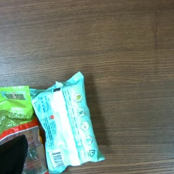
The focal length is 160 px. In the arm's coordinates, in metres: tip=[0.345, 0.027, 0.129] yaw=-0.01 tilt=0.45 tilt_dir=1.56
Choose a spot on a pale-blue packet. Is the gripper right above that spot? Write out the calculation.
Pale-blue packet: at (67, 126)
Spot straight below the gripper: (102, 112)
Offset right in the image ≈ -0.046 m
Offset up in the image ≈ -0.015 m
Image right, in the arm's axes = (cos(yaw), sin(yaw)) = (cos(-0.01), sin(-0.01)) = (1.000, -0.010)
Image up, in the arm's axes = (-sin(yaw), cos(yaw)) = (0.010, 1.000)
Move = offset right × image right + offset up × image up = -0.046 × (1.000, -0.010) + (-0.015) × (0.010, 1.000) = (-0.046, -0.015) m
Target = tip + move = (0.345, 0.027) + (-0.046, -0.015) = (0.299, 0.012) m
Length of the move = √((-0.046)² + (-0.015)²) = 0.048 m
Lined up (within 0.02 m)? 0.048 ≥ 0.02, so no
